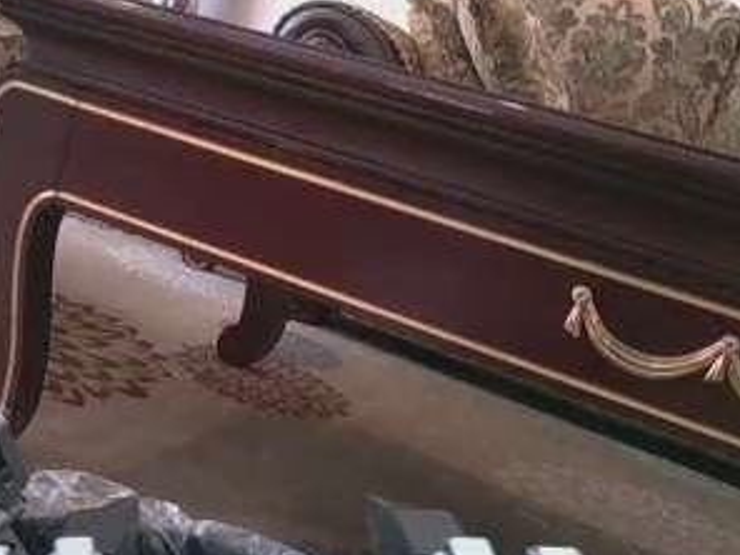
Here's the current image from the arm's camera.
how far is the surface at (x=223, y=336) from the surface at (x=638, y=101) in real life
Use centimeters. Number only. 130
how far is the surface at (x=458, y=383) from the surface at (x=256, y=308) in real life
Use centimeters. Number only. 54
how far is the surface at (x=278, y=298) from the surface at (x=396, y=228) in real life
Use centimeters. Number only. 85
Depth reading at the surface at (x=278, y=298) (centimeters)? Number only. 167
Measured from the camera, is the surface at (x=256, y=308) farther than the surface at (x=638, y=101)? True or false? False
Which of the surface at (x=221, y=421) and the surface at (x=223, y=336) is the camera farther from? surface at (x=223, y=336)
Farther one, the surface at (x=458, y=383) or the surface at (x=396, y=228)? surface at (x=458, y=383)
